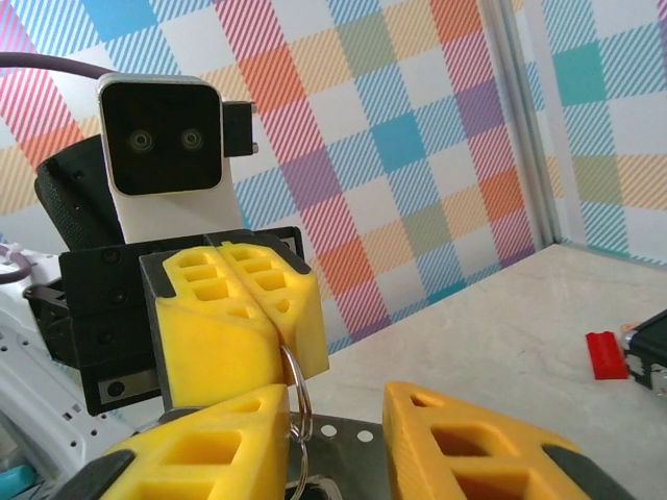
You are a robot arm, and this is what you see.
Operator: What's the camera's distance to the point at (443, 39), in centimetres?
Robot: Its depth is about 72.0 cm.
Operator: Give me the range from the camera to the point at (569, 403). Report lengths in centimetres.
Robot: Depth: 45.1 cm.
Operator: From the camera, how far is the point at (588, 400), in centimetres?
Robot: Looks like 44.6 cm.
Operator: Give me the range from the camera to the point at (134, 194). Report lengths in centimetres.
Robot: Roughly 15.9 cm.
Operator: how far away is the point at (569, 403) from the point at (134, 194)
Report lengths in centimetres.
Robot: I get 49.0 cm.
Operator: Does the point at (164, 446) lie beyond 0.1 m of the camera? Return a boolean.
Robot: False
